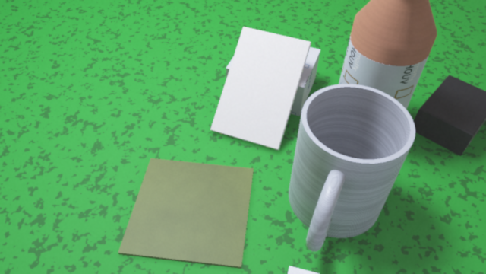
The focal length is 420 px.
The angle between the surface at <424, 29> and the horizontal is 59°.
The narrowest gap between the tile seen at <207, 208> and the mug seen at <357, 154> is 29 mm.
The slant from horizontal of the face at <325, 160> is 90°.
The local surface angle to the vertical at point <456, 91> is 90°.
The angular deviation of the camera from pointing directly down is 43°.
